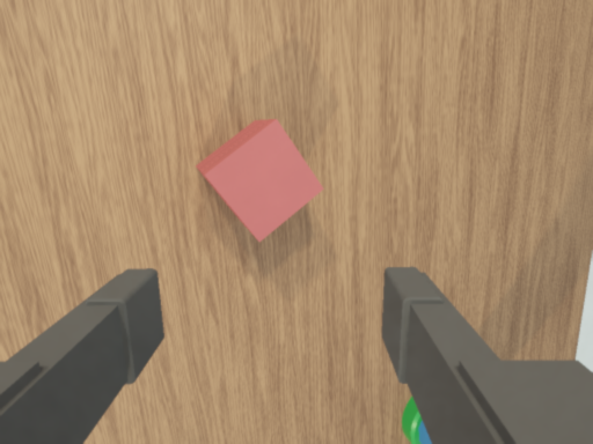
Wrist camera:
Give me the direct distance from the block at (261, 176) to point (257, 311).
My estimate is 14.2 cm.
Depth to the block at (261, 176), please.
25.1 cm.
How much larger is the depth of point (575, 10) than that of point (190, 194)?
Approximately 8.8 cm.
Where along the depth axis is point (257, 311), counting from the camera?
Close to 33.9 cm.
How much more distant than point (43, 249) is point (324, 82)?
Point (324, 82) is farther by 4.2 cm.
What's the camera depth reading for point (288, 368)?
Point (288, 368) sits about 36.5 cm away.
